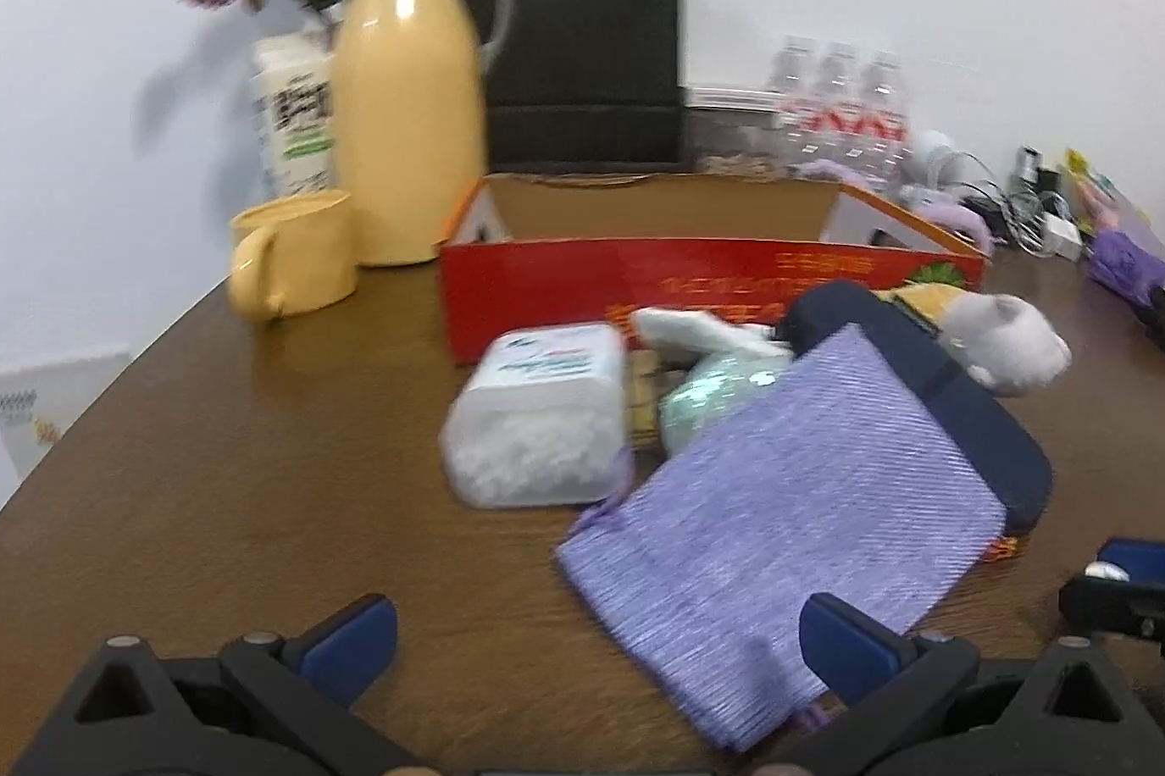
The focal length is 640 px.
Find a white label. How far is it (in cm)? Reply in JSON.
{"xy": [529, 357], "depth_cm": 25.4}
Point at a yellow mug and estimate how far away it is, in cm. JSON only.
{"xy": [295, 246], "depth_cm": 39.8}
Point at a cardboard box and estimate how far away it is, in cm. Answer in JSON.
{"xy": [535, 250], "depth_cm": 30.7}
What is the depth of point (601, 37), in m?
0.550
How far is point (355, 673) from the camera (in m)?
0.116
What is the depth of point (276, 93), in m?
0.481
